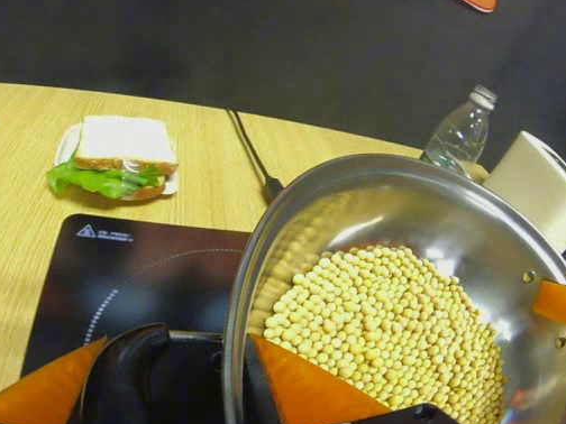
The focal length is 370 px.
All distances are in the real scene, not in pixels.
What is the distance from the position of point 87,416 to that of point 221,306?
16.1 cm

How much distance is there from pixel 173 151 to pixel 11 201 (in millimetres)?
183

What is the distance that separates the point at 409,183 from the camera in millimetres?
246

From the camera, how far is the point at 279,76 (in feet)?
1.92

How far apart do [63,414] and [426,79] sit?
0.73m

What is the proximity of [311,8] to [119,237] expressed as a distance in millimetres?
487

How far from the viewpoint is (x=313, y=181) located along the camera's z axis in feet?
0.63

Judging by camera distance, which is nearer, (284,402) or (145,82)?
(284,402)

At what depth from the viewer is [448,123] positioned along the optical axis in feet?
1.30

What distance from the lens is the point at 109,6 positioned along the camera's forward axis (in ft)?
1.38

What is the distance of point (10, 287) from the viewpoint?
0.21 meters

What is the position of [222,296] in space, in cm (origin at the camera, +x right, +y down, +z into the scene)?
(-3.9, 6.8, 24.6)

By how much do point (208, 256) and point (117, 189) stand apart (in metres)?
0.12

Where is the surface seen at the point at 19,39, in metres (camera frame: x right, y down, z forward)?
(-0.420, -0.333, 0.413)

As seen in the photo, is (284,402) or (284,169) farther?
(284,169)

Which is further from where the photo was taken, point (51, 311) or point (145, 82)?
point (145, 82)

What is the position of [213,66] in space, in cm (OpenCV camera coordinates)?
(-10.4, -27.6, 54.9)

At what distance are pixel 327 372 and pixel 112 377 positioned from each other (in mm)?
74

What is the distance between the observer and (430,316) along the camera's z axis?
0.722ft

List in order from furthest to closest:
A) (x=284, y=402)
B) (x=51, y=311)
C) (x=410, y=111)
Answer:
(x=410, y=111) > (x=51, y=311) > (x=284, y=402)

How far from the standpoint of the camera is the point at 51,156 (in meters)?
0.34

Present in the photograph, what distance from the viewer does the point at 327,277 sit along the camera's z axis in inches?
8.56

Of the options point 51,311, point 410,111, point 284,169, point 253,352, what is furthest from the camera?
point 410,111
